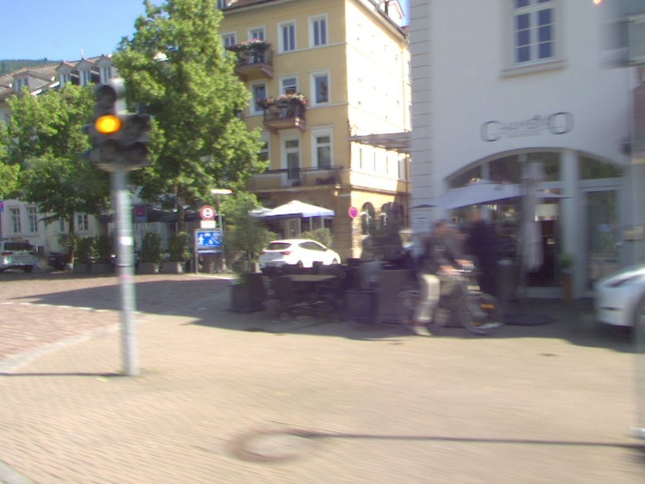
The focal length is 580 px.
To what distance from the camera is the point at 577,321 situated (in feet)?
30.6

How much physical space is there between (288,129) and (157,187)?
8995 mm

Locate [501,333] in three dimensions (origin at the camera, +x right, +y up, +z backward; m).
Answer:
(2.79, -1.37, -8.66)

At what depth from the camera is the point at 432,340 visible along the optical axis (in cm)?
842

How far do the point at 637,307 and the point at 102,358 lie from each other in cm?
720

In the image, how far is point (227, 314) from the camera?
12109mm

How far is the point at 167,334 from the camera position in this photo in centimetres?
1000

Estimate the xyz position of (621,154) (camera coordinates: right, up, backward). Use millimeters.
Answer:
(6139, 1722, -11212)

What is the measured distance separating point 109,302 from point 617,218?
12.4 meters

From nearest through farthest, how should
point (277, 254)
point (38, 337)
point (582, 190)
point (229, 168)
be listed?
point (38, 337)
point (582, 190)
point (277, 254)
point (229, 168)

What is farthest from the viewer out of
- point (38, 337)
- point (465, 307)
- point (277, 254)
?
point (277, 254)

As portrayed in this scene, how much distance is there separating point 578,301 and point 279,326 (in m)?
6.38

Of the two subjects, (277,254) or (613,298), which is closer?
(613,298)

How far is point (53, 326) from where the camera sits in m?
11.0

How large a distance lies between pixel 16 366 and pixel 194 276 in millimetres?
16050

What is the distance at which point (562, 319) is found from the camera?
9577mm

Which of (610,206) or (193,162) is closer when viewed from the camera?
(610,206)

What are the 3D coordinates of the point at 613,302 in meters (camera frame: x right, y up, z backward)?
(3.98, -0.80, -7.47)

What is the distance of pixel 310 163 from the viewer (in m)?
33.0

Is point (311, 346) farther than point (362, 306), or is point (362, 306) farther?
point (362, 306)

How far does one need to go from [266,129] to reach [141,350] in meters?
26.9

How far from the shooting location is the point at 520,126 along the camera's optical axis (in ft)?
41.0

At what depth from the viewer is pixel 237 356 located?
26.0 feet
